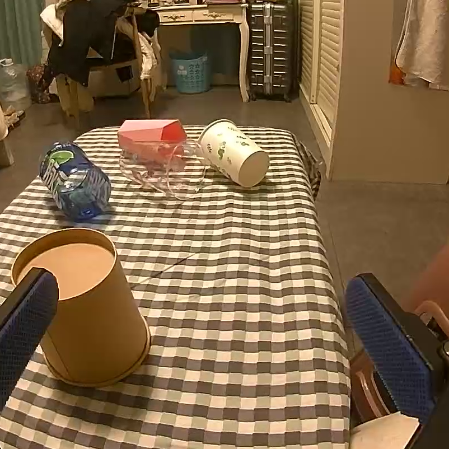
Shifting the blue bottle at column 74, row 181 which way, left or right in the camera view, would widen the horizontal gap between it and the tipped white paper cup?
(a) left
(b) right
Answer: a
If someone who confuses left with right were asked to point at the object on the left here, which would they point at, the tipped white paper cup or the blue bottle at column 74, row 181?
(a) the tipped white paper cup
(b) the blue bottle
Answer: a
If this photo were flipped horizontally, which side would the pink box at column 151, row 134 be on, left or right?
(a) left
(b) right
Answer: b
